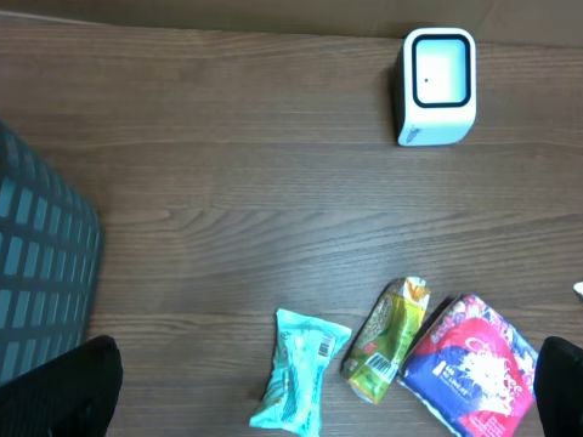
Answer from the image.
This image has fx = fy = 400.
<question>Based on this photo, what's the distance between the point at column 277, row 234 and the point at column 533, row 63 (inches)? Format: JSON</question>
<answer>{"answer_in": 17.7}</answer>
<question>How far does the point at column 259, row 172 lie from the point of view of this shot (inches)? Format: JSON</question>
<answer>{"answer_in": 19.8}</answer>
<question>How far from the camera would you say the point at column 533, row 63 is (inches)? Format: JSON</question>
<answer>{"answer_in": 21.5}</answer>
